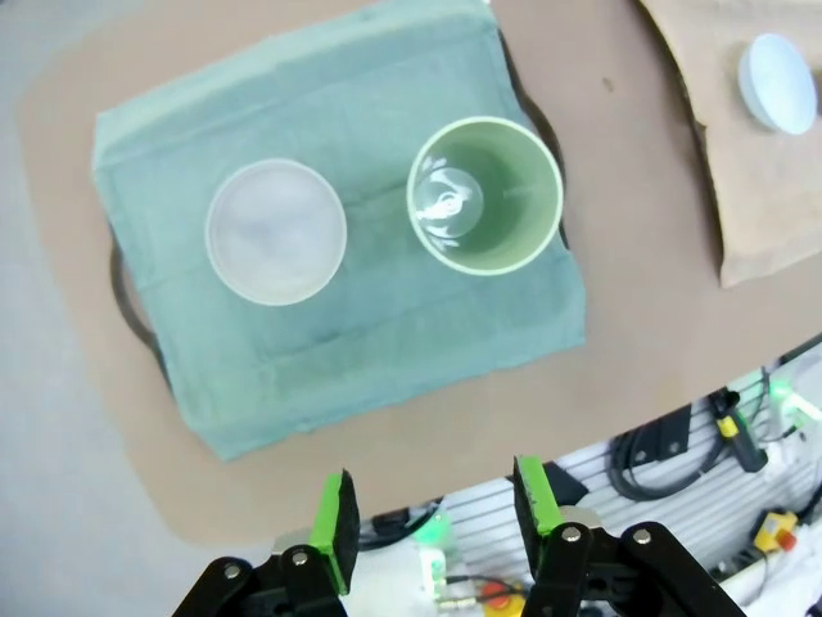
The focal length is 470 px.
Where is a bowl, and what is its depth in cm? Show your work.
Location: (275, 232)
Endpoints: (275, 158), (275, 305)
Span in pixels = 305 - 158 = 147 px
True span ~ 12.4 cm
Distance = focal length * true span / span in pixels = 470 * 12.4 / 147 = 39.6 cm
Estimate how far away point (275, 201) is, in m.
0.37
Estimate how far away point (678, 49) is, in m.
0.38
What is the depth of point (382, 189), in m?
0.39
